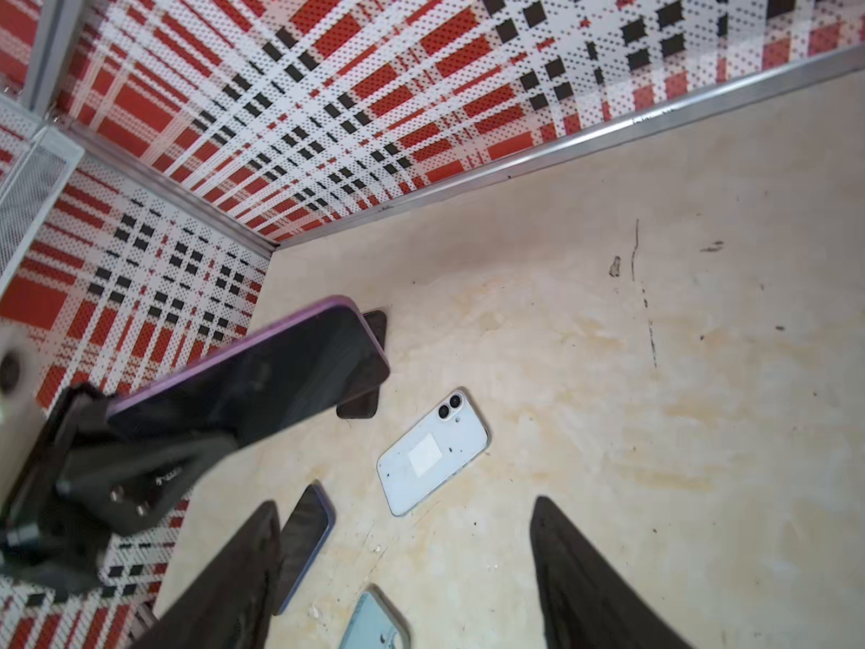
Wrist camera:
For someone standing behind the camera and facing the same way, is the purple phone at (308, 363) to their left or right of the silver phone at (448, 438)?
left
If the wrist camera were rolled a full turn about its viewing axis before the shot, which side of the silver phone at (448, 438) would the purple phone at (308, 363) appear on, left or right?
left
